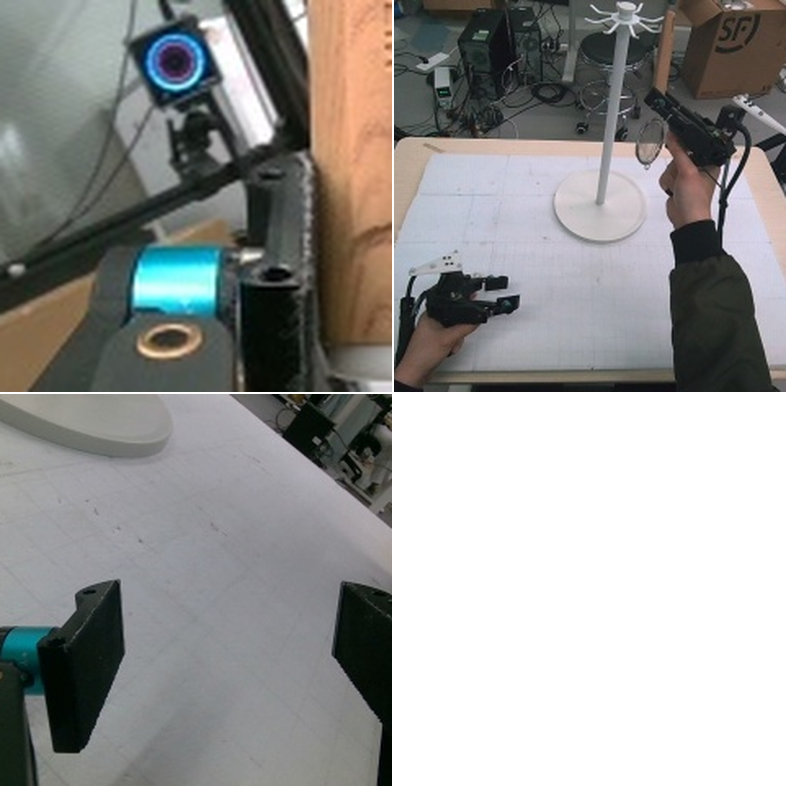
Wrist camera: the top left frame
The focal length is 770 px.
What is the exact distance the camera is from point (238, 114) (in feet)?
4.705

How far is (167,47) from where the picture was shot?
1299 millimetres

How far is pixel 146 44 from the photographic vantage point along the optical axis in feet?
4.278

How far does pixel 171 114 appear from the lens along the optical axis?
1407 mm

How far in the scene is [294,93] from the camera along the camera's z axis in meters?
1.413

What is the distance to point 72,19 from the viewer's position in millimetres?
2867

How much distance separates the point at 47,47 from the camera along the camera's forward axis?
2.827 meters

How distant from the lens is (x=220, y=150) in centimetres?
143.1
